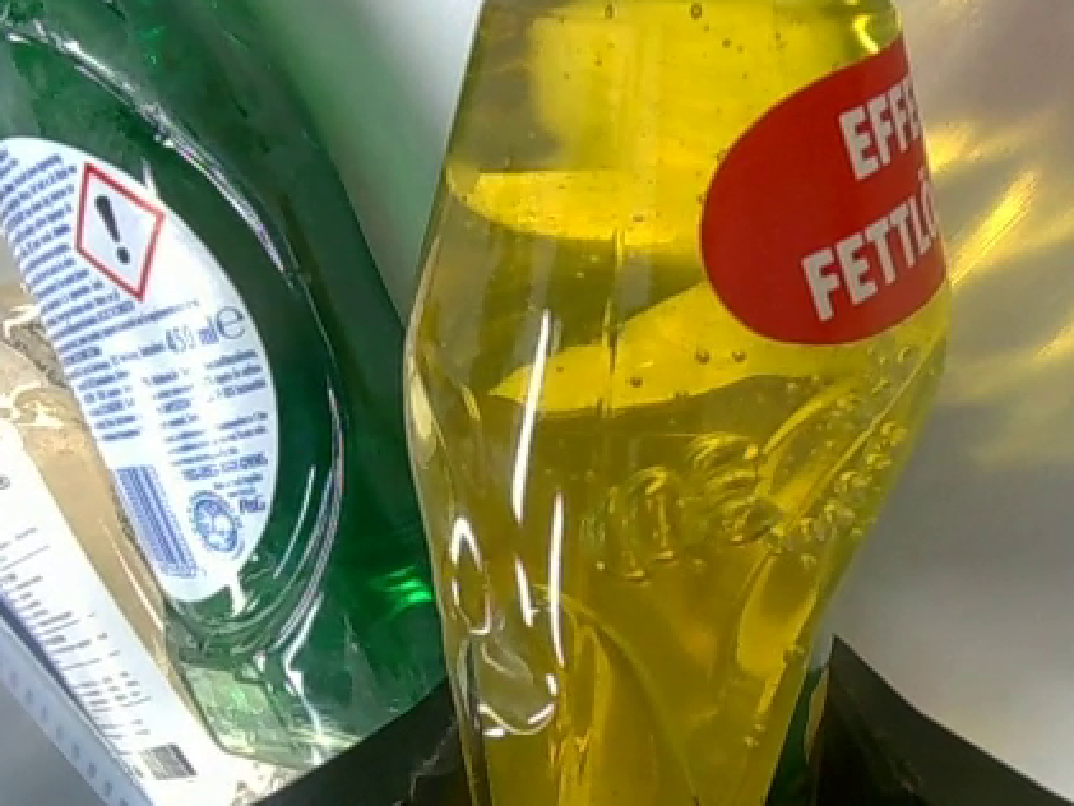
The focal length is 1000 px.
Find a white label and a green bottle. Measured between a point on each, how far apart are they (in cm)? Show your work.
White label: pixel (151, 332), depth ≈ 16.1 cm
Green bottle: pixel (164, 190), depth ≈ 14.9 cm
Gap in the image plane ≈ 2.1 cm
Depth gap = 16.1 − 14.9 = 1.2 cm
Distance = √(gap in the image plane² + depth gap²) = √(2.1² + 1.2²) = 2.4 cm
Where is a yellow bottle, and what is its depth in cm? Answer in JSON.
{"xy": [679, 330], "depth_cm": 7.3}
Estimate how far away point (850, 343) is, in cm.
7.6
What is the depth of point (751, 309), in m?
0.073
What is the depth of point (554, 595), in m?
0.080
